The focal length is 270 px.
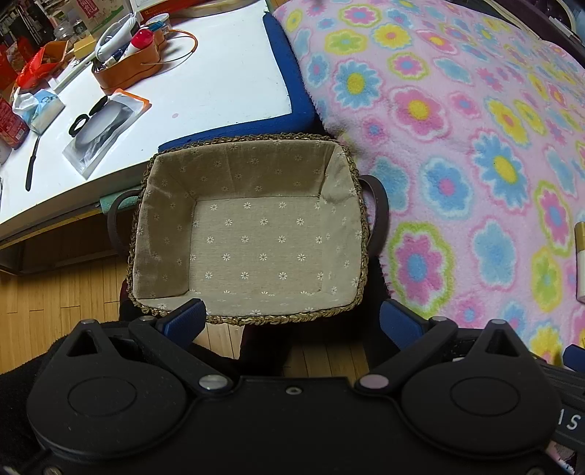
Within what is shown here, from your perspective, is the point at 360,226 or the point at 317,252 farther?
the point at 317,252

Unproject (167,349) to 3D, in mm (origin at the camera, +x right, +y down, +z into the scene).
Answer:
(-39, 34, 72)

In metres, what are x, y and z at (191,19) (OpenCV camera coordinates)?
(-0.257, -0.543, 0.479)

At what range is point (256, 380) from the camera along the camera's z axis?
0.201 feet

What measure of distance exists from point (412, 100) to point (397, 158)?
0.07 meters

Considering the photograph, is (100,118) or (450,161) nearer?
(450,161)

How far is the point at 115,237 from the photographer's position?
236 millimetres

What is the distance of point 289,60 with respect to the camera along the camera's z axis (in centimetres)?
37.7

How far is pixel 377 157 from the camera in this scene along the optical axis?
24.9 cm

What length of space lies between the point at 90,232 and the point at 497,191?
819 mm

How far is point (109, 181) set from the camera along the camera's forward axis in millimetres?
338

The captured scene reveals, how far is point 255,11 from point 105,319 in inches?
32.49

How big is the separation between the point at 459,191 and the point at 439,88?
12.5 cm

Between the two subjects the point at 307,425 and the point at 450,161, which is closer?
the point at 307,425

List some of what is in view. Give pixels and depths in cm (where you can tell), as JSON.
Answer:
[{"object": "white desk", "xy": [205, 80], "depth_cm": 37.9}, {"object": "plastic pouch", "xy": [102, 135], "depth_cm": 33.0}, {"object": "tissue pack", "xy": [44, 108]}, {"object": "orange organiser", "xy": [128, 66], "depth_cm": 35.5}, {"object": "black pen", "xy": [31, 164]}, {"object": "woven basket", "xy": [357, 234], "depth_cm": 25.7}]

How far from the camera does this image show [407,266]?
22.3cm

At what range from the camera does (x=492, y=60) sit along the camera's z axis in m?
0.26

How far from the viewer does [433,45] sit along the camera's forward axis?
0.26 metres
